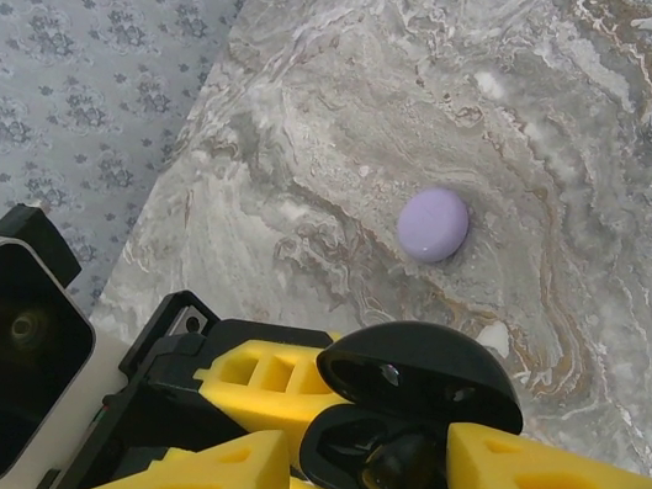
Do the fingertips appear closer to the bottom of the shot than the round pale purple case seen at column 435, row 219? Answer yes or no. yes
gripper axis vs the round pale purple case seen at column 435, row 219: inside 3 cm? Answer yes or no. no
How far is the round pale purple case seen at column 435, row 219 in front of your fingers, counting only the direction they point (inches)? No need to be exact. approximately 9 in
